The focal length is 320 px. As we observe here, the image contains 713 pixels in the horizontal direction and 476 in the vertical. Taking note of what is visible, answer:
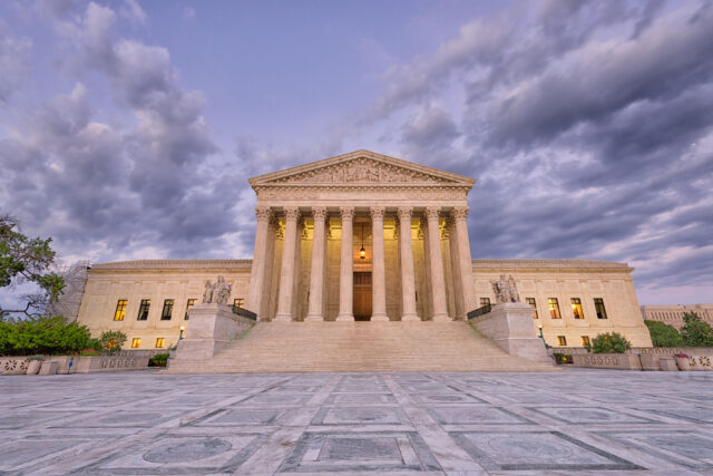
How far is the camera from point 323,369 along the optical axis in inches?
613

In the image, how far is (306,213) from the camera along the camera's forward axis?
3089 cm

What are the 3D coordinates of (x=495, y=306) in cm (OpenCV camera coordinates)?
(885, 434, 2056)

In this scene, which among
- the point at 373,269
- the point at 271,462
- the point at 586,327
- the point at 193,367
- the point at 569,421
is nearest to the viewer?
the point at 271,462

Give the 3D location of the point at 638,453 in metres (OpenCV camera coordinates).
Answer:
(2.65, 2.02, 3.03)

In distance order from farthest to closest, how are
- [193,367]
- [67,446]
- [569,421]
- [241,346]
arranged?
[241,346] → [193,367] → [569,421] → [67,446]

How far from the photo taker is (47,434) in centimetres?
387

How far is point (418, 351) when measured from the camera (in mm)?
18031

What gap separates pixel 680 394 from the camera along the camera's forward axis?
23.7ft

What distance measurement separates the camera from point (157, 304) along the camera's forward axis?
120 ft

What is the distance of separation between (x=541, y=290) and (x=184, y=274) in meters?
41.6

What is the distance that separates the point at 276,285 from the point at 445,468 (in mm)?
29970

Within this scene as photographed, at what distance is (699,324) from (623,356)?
19.3 m

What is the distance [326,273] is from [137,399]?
26708 mm

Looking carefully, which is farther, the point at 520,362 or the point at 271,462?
the point at 520,362

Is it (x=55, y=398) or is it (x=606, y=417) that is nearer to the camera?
(x=606, y=417)

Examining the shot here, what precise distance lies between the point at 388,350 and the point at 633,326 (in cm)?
3439

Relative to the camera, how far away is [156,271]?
37.4 m

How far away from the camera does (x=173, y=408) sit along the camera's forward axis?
18.1ft

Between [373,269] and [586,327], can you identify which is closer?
[373,269]

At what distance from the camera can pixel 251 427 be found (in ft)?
13.4

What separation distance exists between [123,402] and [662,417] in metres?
9.13

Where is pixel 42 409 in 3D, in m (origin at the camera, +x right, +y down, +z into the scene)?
(-5.46, 2.99, 5.61)
